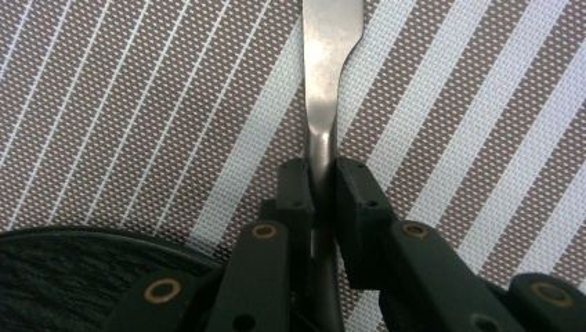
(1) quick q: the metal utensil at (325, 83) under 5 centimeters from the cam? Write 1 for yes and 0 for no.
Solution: 0
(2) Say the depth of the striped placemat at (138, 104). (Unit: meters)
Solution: 0.110 meters.
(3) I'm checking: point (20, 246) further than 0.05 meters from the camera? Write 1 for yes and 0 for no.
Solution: 1
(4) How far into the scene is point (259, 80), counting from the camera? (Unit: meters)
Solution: 0.108 meters.
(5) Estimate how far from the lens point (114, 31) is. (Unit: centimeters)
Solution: 10.8 centimeters.
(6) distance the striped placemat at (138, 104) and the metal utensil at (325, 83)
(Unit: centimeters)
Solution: 6.9 centimeters.
